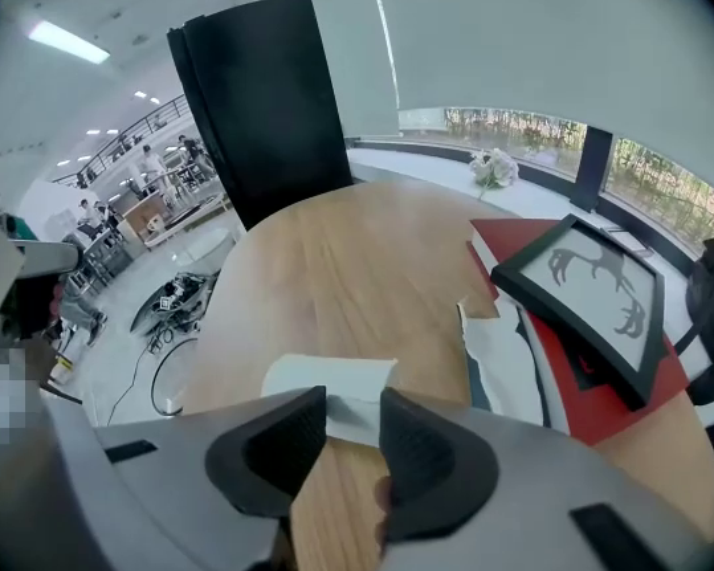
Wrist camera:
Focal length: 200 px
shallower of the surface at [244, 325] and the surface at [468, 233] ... the surface at [244, 325]
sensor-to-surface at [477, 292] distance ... 19.1 centimeters
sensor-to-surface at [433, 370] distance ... 14.5 centimeters
